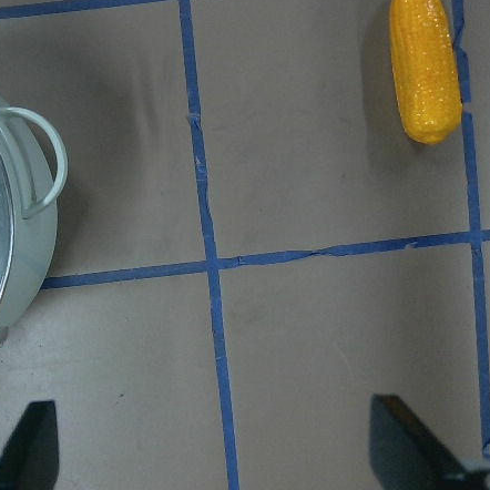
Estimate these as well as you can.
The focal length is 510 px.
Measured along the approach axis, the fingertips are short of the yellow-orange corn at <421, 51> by 270 mm.
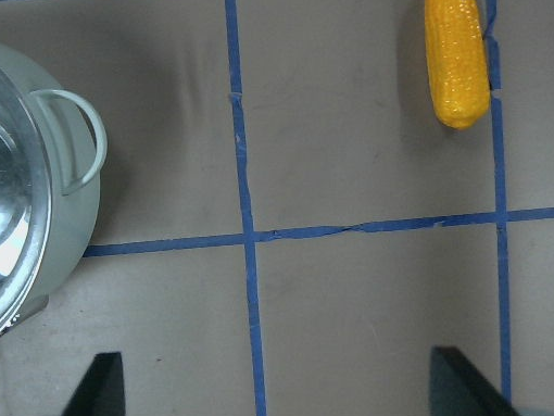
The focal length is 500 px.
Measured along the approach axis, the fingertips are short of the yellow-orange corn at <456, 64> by 276 mm.
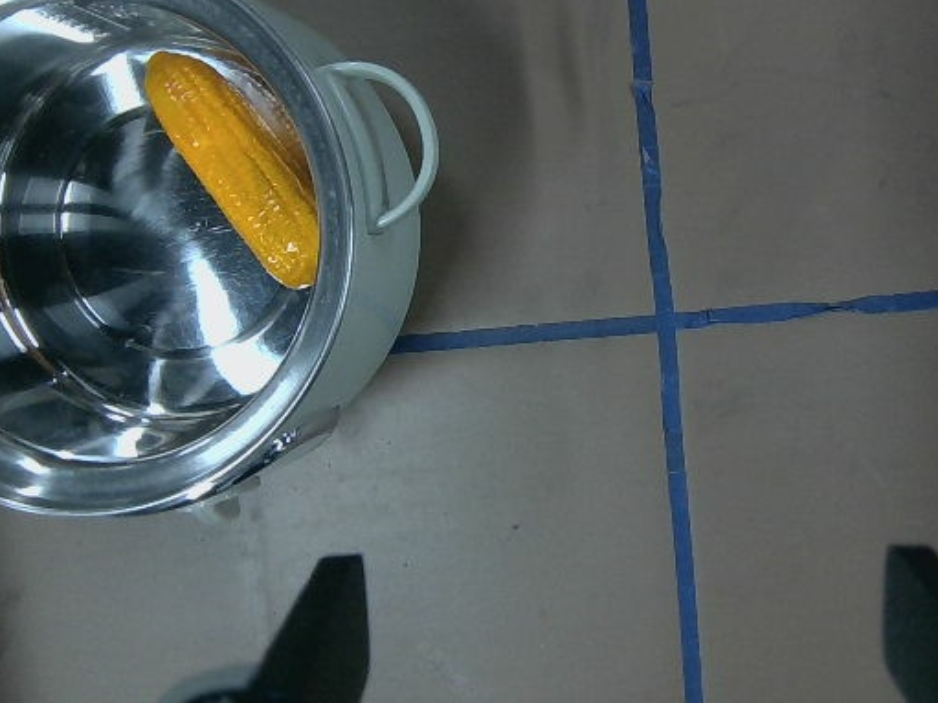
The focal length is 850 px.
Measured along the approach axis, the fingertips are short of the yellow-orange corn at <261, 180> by 253 mm.
